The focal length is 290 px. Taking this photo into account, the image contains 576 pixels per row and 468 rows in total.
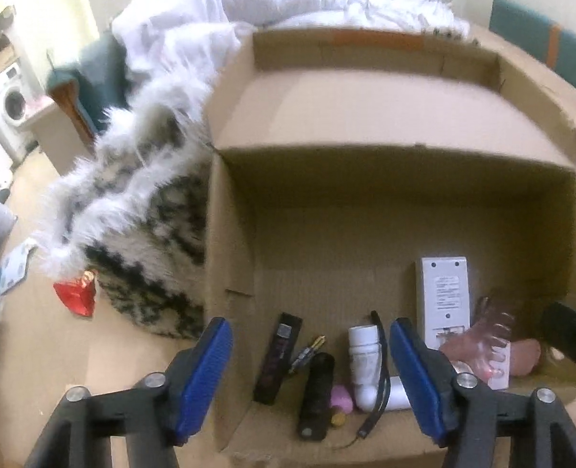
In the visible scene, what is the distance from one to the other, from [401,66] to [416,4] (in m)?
1.106

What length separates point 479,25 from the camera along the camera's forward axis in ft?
3.275

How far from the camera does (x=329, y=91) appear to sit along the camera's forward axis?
0.224 metres

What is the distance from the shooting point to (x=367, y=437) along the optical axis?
0.149m

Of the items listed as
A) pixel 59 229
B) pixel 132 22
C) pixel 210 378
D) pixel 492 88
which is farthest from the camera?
pixel 132 22

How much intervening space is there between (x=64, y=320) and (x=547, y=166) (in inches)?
49.05

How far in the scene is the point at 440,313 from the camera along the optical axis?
0.212 m

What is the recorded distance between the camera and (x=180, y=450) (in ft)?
0.643

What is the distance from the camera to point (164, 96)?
215 mm

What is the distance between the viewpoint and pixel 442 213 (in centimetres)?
25.1

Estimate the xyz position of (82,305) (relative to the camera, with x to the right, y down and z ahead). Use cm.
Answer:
(-67.7, 22.6, 77.4)

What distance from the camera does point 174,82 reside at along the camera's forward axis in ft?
0.709

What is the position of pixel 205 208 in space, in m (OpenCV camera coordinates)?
(-0.070, -0.021, 0.243)

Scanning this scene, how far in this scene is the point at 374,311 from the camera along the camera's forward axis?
0.235 m

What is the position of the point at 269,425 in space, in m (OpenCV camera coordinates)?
(-0.015, 0.132, 0.174)

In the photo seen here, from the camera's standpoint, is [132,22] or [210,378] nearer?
[210,378]

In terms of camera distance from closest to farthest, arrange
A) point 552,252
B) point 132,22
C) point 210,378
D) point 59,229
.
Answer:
point 210,378 → point 552,252 → point 59,229 → point 132,22

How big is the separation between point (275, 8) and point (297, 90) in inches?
25.34

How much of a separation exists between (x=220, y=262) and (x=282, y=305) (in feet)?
0.303

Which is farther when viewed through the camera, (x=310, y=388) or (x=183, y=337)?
(x=183, y=337)

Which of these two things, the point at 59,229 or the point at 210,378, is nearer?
the point at 210,378

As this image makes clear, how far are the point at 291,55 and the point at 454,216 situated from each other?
0.774 feet

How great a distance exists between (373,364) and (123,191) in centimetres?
27.0
